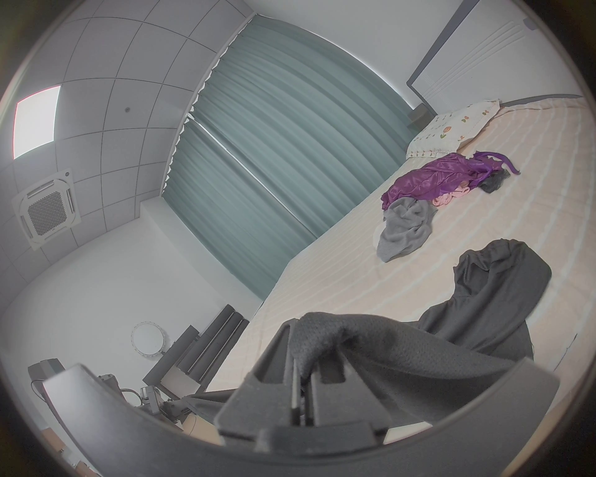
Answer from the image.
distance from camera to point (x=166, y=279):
2.04 meters
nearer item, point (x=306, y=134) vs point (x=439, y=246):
point (x=439, y=246)
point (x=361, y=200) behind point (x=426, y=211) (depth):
1.18 meters
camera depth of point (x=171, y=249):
2.24 meters
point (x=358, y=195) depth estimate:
1.57 meters
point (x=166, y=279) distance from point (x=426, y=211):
3.02 meters
